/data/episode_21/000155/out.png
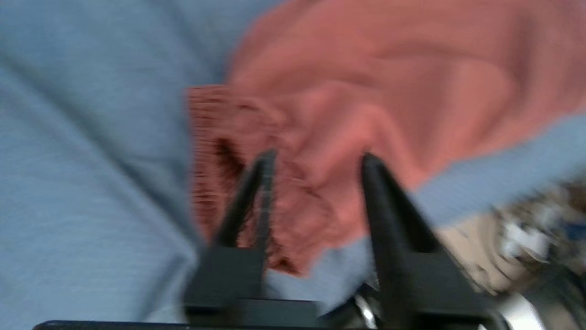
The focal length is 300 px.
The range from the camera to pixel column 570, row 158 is 0.412 m.
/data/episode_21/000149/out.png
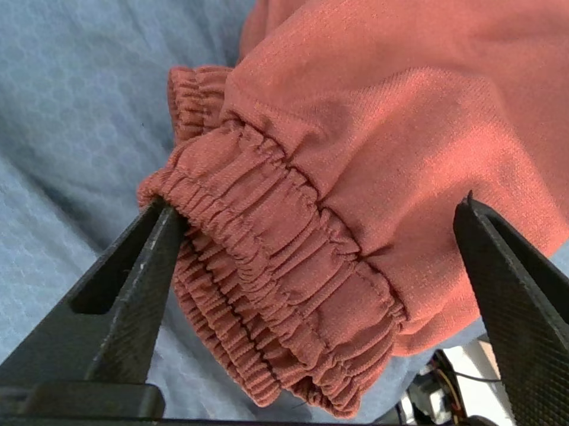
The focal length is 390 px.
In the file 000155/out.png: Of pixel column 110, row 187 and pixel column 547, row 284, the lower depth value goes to pixel column 110, row 187.
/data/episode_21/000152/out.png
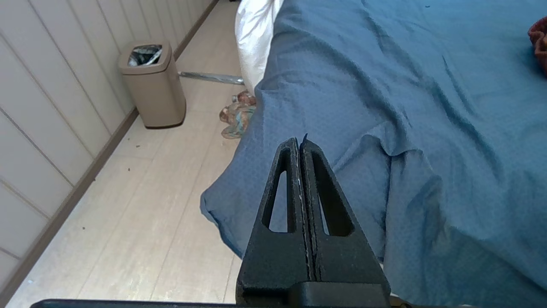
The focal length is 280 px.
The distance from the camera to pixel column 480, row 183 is 0.290 m.
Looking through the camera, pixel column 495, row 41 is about 0.455 m away.
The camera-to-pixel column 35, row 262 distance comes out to 0.852 m.
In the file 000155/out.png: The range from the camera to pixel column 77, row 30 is 0.199 m.
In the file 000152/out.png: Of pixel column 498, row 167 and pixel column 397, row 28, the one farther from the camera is pixel column 397, row 28.
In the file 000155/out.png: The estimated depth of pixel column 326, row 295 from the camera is 0.269 m.
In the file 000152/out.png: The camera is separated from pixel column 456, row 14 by 0.509 m.
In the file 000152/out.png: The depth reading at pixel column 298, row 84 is 0.355 m.
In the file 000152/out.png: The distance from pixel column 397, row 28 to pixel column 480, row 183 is 0.312 m.
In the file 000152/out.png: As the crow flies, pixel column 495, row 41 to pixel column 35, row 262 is 1.293 m.
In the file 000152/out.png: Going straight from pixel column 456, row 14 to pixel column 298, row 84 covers 0.384 m.
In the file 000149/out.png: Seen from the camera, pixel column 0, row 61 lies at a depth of 0.156 m.
